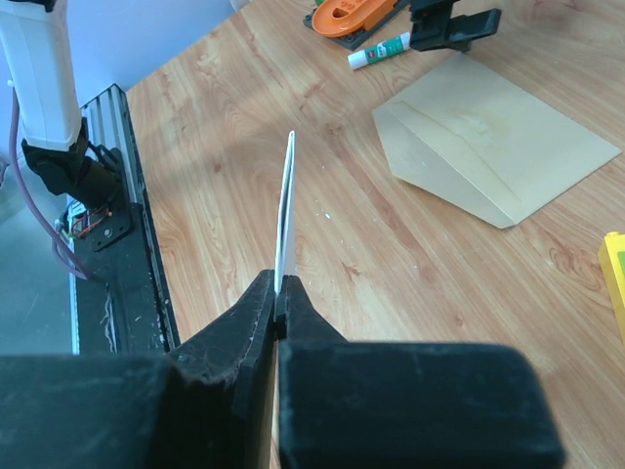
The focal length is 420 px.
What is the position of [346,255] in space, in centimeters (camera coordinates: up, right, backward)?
(-2.1, 3.4, -43.2)

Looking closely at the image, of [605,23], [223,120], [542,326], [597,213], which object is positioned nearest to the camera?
[542,326]

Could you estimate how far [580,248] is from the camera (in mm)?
350

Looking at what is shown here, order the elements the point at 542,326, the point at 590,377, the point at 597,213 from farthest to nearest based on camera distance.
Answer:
the point at 597,213 > the point at 542,326 > the point at 590,377

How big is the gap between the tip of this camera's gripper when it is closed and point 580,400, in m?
0.273

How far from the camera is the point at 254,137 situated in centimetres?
57.6

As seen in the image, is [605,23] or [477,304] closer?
[477,304]

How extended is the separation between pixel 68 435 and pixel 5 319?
72.5 centimetres

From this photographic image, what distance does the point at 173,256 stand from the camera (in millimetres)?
527

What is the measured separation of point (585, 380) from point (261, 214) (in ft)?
1.146

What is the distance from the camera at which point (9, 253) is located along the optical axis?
26.61 inches

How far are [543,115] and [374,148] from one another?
0.171 m

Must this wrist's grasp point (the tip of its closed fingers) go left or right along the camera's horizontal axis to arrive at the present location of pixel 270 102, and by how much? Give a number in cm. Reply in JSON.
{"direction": "left", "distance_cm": 4.8}

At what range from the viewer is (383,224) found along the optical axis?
43.3 centimetres

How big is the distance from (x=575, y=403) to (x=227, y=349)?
1.043 ft

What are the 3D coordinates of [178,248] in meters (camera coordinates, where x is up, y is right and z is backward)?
(-0.018, -0.173, -0.532)

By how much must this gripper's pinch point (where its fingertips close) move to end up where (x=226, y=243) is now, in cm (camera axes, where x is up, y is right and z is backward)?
(0.6, -9.3, -35.4)

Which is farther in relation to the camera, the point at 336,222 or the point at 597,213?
the point at 336,222

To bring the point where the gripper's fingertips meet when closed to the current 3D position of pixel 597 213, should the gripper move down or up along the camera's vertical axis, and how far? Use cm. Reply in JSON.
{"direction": "up", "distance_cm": 3.5}

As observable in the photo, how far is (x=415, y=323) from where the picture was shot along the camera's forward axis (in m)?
0.373

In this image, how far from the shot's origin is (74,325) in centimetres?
53.3

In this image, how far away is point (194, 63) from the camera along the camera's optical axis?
0.738 m

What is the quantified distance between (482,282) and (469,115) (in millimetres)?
191

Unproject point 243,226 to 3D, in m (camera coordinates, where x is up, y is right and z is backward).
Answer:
(0.010, -0.084, -0.505)

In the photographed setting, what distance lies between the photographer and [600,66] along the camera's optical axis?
1.388 feet

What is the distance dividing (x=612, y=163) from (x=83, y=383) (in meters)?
0.447

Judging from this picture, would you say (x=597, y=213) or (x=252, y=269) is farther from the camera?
(x=252, y=269)
